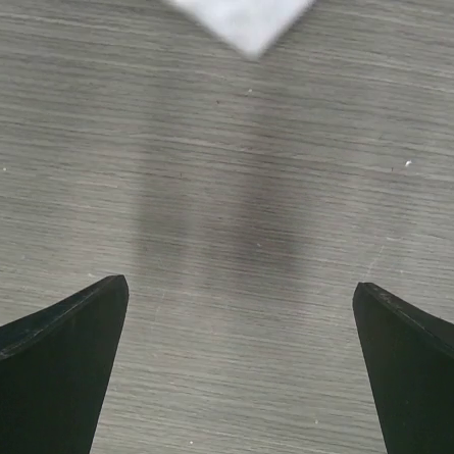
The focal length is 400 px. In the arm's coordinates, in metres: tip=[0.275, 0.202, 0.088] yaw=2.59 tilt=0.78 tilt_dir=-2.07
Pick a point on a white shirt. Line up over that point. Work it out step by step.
White shirt: pixel (244, 20)
Where the gripper would land: (246, 263)
Gap right in the picture: about -0.002 m
Gap up in the picture: about 0.127 m
Picture right, in the arm's axes = (cos(yaw), sin(yaw)) = (cos(2.59), sin(2.59)) = (-0.852, 0.524)
Picture up, in the arm's axes = (-sin(yaw), cos(yaw)) = (-0.524, -0.852)
Move = gap right * picture right + gap up * picture up = -0.002 * (-0.852, 0.524) + 0.127 * (-0.524, -0.852) = (-0.065, -0.109) m
Goal = tip + move = (0.275, 0.202) + (-0.065, -0.109) = (0.210, 0.093) m
Distance to move = sqrt((-0.065)^2 + (-0.109)^2) = 0.127 m
Lined up before moving (within 0.02 m)? 0.127 >= 0.02, so no
